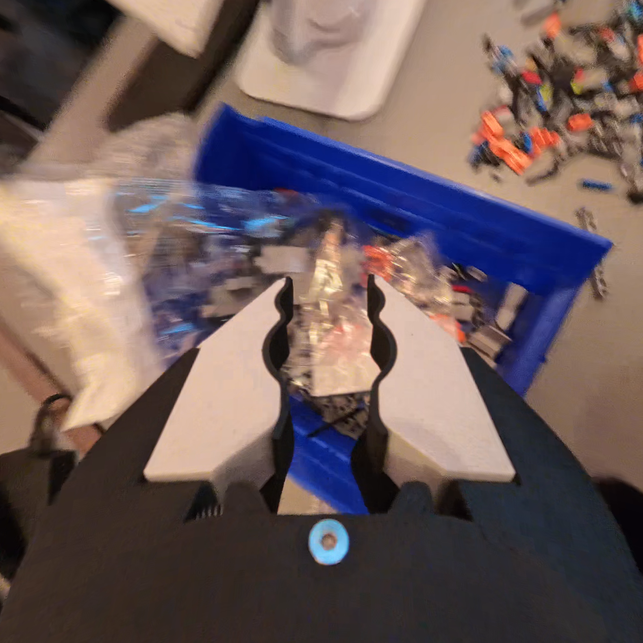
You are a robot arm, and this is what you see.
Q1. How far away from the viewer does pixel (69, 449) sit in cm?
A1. 34.4 cm.

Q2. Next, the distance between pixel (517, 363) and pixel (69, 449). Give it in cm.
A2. 42.4 cm.

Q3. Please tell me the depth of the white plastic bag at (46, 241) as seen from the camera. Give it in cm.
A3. 16.1 cm.

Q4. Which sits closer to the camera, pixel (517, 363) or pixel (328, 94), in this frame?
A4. Pixel (517, 363).

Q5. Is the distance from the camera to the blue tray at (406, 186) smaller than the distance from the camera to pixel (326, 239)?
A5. Yes.

